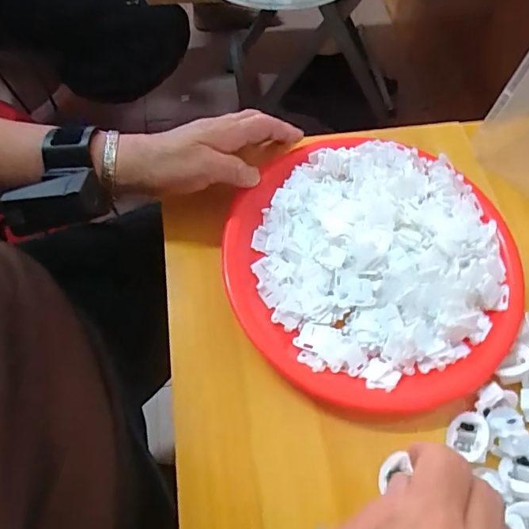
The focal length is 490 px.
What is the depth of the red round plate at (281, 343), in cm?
38.2
